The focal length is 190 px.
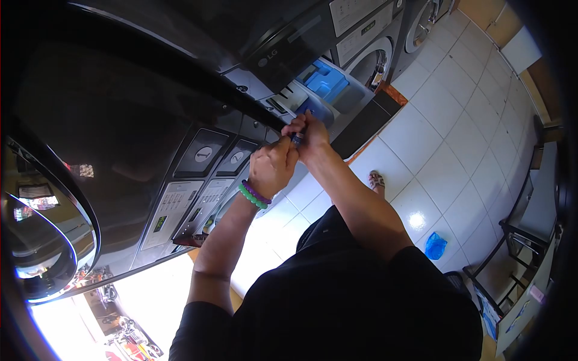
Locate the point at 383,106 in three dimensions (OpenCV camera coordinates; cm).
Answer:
(19.2, -14.7, 31.0)

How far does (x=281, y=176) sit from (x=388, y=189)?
1088 millimetres

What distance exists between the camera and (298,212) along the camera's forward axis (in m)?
1.346

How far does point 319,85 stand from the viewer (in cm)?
38.6

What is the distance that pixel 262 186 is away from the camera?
304 mm

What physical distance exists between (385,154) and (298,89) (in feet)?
3.133

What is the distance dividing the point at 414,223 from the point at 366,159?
1.977 feet

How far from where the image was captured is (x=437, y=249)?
972mm

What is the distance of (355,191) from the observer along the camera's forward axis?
0.301 m

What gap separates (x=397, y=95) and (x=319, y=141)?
121.8 cm

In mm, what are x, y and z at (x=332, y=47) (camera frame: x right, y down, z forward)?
(102, -297, 323)

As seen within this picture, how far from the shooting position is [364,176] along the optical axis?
120.0 cm

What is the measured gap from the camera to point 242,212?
0.301 meters

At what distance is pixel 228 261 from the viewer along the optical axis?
12.46 inches

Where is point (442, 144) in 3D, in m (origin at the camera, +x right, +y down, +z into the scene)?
(1.131, -0.266, 0.975)

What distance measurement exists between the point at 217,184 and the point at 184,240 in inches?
9.54

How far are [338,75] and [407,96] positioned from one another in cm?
108.4

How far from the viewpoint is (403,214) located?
1.105 metres
